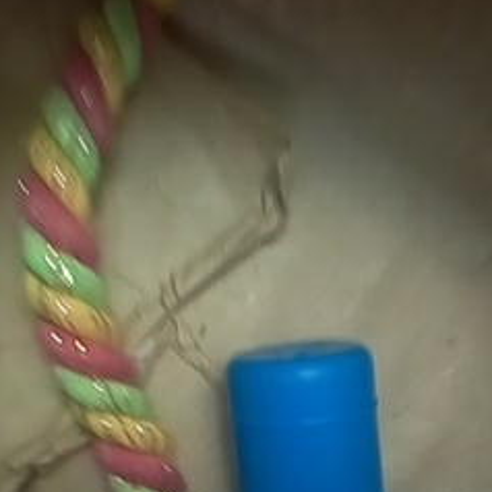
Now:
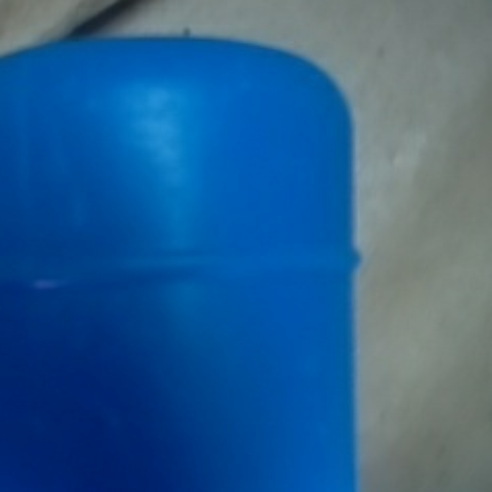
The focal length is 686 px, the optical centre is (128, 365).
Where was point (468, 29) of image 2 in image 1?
[370, 259]
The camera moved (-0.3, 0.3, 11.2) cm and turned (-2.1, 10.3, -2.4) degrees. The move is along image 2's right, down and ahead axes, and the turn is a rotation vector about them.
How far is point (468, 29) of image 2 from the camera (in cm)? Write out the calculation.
Same point in image 1: (370, 259)
Lens distortion: too large to triangulate
Depth by eye ≈ 6.6 cm
